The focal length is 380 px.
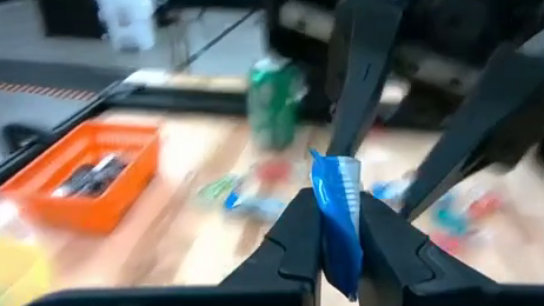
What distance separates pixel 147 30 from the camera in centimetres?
354.2

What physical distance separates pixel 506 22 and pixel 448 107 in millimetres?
46

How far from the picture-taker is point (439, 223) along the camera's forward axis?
15.88 inches

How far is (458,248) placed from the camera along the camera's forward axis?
0.377 metres

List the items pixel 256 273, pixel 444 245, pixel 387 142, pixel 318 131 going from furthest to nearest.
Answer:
pixel 318 131
pixel 387 142
pixel 444 245
pixel 256 273

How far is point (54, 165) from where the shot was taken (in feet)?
1.526

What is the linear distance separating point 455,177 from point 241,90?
59.3 centimetres

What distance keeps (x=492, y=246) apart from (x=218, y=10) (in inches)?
31.64

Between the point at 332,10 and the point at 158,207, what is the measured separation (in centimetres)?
34.6

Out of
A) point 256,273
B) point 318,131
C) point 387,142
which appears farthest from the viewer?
point 318,131

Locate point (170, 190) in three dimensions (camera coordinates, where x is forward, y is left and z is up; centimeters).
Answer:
(48.1, 12.4, -4.5)

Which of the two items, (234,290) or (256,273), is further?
(256,273)

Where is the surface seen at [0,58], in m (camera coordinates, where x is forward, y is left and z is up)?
(3.520, 2.400, 0.844)

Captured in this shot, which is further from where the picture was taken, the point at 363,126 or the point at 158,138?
the point at 158,138

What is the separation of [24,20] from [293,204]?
5471mm

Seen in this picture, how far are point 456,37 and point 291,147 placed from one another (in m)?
0.402

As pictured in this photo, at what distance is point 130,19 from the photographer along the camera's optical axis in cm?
349.2

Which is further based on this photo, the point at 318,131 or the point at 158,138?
the point at 318,131

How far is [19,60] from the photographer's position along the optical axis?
3.497 meters

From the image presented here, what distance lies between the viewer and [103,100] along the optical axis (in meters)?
0.664

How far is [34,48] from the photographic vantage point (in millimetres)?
3727

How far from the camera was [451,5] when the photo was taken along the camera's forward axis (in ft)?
0.502

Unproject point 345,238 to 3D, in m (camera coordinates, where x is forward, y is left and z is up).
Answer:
(0.082, -0.016, -0.018)
